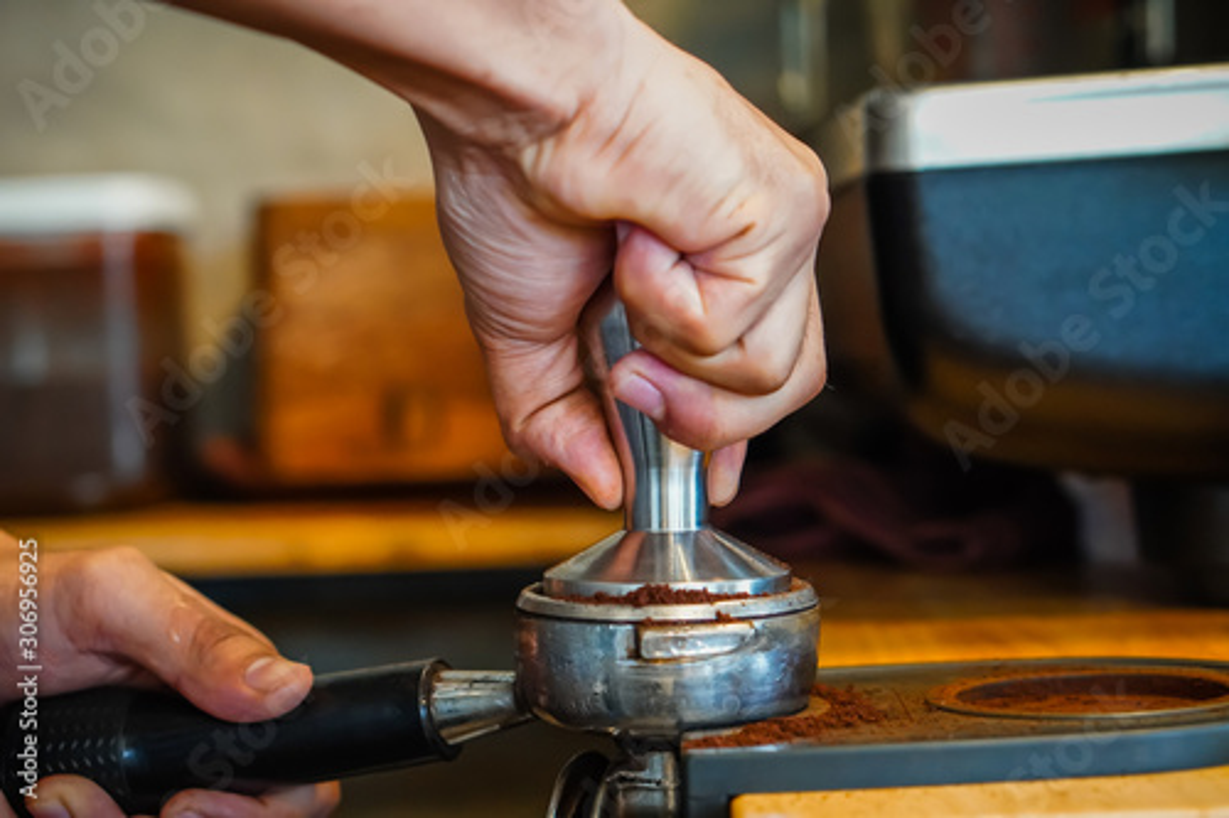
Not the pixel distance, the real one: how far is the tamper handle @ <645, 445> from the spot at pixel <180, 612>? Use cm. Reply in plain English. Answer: Best guess: 15.3 centimeters.
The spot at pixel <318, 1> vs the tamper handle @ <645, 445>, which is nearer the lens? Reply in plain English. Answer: The spot at pixel <318, 1> is closest.
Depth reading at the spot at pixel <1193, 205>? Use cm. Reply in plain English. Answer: Depth: 67.3 centimeters.
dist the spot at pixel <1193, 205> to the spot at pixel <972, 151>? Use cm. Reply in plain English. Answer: It's about 6.5 centimeters.
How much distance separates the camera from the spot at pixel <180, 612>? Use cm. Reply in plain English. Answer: About 61.9 centimeters.
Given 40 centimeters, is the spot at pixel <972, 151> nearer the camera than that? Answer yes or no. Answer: no
